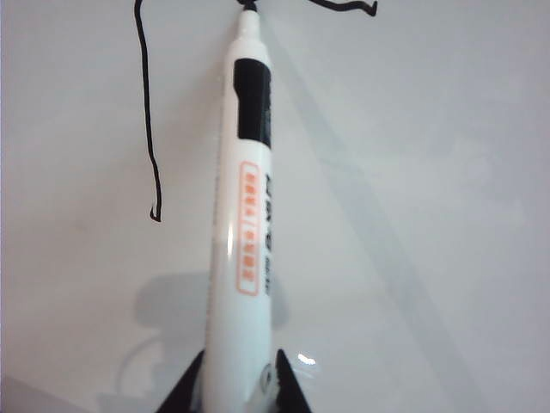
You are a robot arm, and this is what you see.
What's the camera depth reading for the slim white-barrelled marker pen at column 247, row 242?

87 mm.

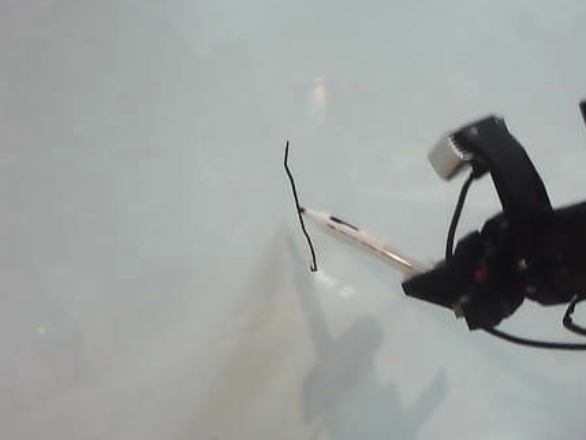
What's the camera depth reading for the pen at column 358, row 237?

559 mm.

